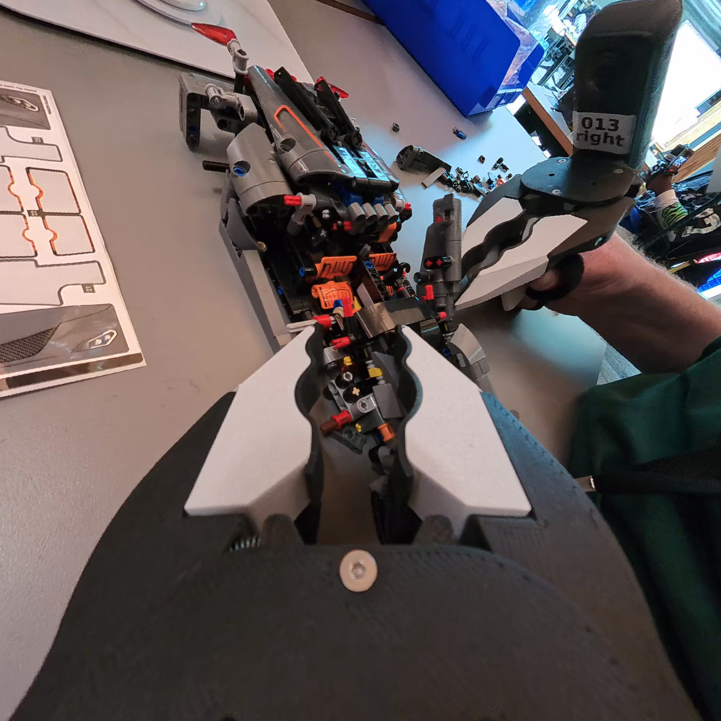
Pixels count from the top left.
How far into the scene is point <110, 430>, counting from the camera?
Around 115 mm.
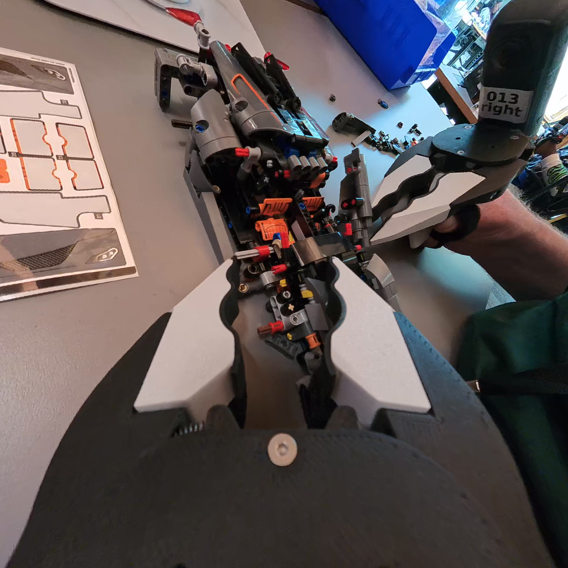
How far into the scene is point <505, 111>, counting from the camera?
Around 201 mm.
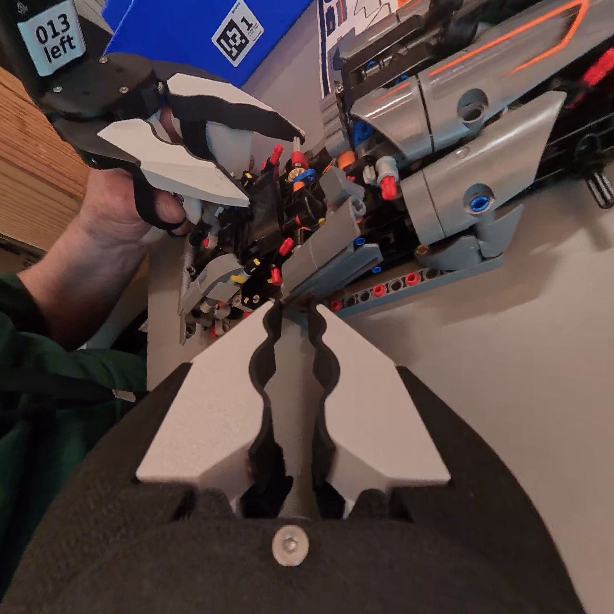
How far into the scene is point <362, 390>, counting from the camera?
Around 84 mm.
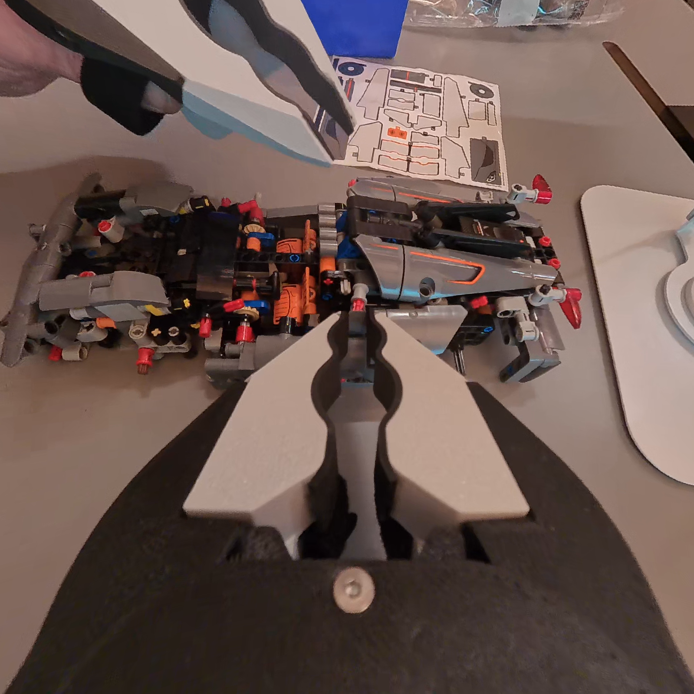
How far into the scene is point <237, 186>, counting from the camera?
Around 253 mm.
